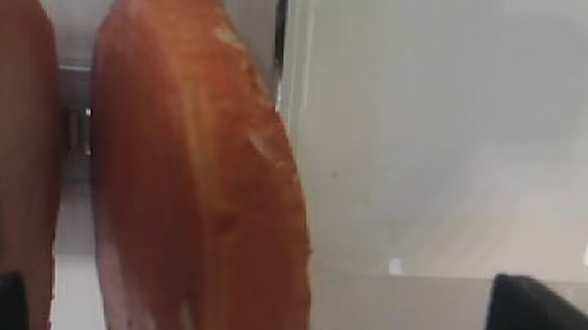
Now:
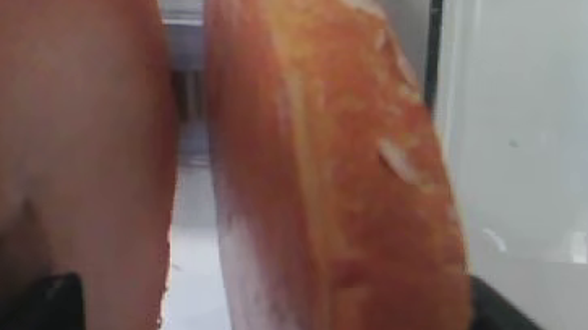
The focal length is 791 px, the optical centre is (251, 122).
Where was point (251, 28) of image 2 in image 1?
[150, 57]
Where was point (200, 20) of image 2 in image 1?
[87, 64]
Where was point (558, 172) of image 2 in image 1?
[369, 197]
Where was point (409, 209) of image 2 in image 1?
[265, 173]
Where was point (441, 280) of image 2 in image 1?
[286, 222]
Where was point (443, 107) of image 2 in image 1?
hidden
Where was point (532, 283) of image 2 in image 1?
[351, 289]
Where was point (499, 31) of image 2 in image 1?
[324, 84]
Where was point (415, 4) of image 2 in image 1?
[261, 61]
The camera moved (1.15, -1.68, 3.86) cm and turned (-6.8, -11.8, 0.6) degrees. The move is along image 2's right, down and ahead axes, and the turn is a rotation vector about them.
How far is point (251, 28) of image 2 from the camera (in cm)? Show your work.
Same point in image 1: (150, 57)
Lens distortion: small
Without the rotation = (150, 57) rotated by (6.8, 11.8, -0.6) degrees = (312, -38)
Parallax in y = -38 - 28 = -66 px
Pixels from centre = -38 - 122 = -160 px
Depth = (focal length * move down - pixels from centre * move ahead) / parallax = (791 * (-1.68) - (-160) * 3.86) / (-66) = (-1328.88 - (-617.6)) / (-66) = -711.28 / (-66) = 10.8 cm
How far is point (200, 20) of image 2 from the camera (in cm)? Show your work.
Same point in image 1: (87, 64)
Lens distortion: small
Without the rotation = (87, 64) rotated by (6.8, 11.8, -0.6) degrees = (250, -29)
Parallax in x = 250 - 200 = 50 px
Pixels from centre = 250 - 251 = -1 px
Depth = (focal length * move right - pixels from centre * move ahead) / parallax = (791 * 1.15 - (-1) * 3.86) / 50 = (909.65 - (-3.86)) / 50 = 913.51 / 50 = 18.3 cm
